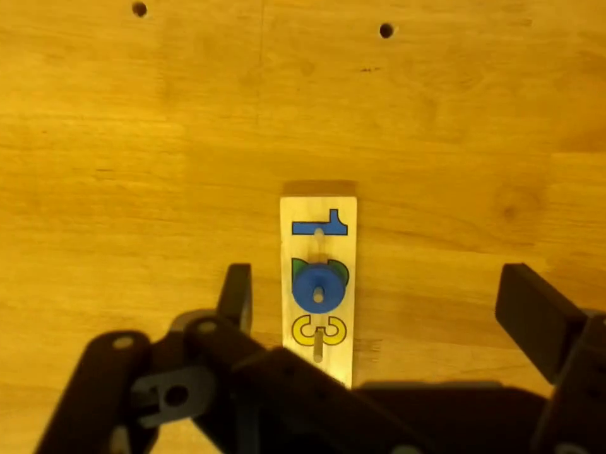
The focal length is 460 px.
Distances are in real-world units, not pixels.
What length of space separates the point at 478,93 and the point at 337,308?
6.98 inches

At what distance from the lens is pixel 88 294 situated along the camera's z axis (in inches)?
14.23

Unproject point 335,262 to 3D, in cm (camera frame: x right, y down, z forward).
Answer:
(2.3, 2.6, 33.5)

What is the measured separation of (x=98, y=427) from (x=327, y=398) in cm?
4.0

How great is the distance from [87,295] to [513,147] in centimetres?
33.2

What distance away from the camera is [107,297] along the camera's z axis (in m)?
0.361

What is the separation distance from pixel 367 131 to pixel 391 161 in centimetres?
2.7

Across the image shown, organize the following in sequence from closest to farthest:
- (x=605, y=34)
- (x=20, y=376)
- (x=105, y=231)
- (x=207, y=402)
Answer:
(x=207, y=402), (x=605, y=34), (x=105, y=231), (x=20, y=376)

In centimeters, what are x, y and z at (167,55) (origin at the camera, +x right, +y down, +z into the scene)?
(-9.0, -11.4, 30.8)

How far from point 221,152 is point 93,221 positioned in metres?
0.111

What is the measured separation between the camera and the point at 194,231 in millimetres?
341

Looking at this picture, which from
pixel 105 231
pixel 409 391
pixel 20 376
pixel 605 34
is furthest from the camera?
pixel 20 376

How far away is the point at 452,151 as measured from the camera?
1.038ft

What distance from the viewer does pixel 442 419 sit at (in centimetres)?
8.7

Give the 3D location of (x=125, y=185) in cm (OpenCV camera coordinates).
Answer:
(-12.9, -3.0, 33.3)

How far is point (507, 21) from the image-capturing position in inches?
11.58

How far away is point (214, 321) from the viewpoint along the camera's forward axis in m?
0.115

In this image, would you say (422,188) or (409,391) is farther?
(422,188)

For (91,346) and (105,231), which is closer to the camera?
(91,346)

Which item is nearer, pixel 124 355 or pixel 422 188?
pixel 124 355

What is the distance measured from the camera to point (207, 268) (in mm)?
350

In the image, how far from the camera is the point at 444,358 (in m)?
0.362
